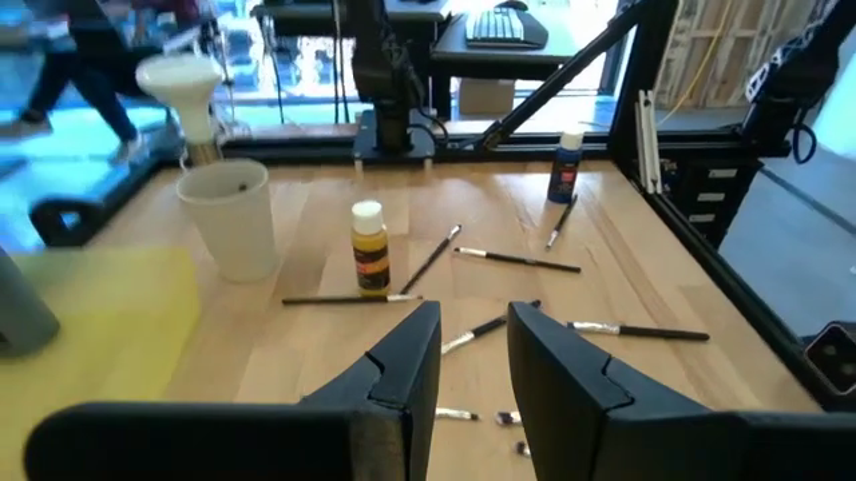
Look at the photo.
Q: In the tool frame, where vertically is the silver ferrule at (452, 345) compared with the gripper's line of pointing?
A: down by 16.3 cm
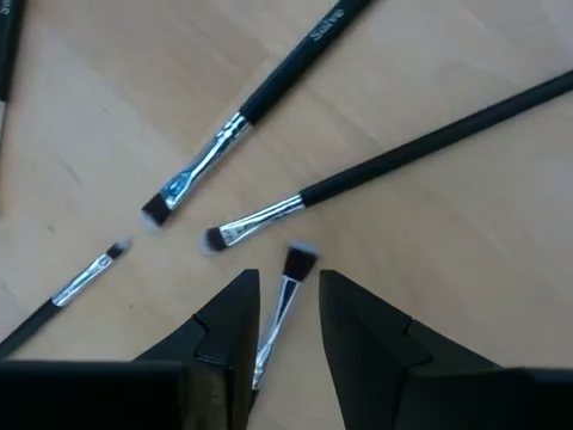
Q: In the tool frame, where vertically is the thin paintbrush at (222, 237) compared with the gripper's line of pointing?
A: up by 0.2 cm
